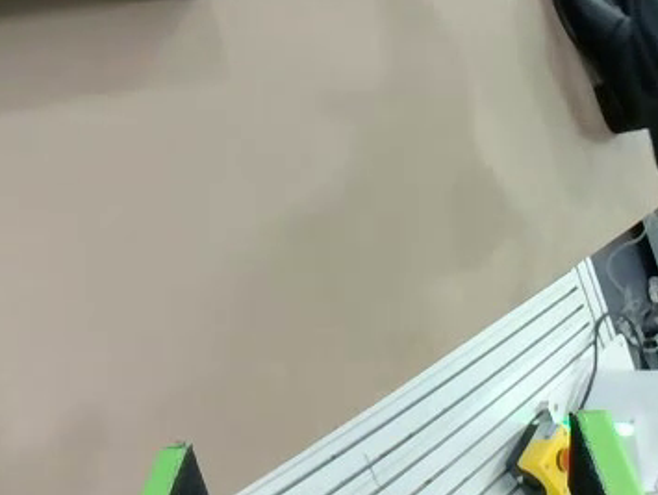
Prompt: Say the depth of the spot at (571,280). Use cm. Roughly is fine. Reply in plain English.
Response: In this image, the depth of the spot at (571,280) is roughly 97 cm.

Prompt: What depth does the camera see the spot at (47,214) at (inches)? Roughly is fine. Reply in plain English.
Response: The spot at (47,214) is at a depth of 16 in.

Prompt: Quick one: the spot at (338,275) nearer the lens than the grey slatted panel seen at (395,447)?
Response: Yes

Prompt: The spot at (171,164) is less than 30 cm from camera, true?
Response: No

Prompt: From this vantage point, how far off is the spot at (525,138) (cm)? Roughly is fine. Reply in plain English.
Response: From the lens, the spot at (525,138) is about 74 cm away.

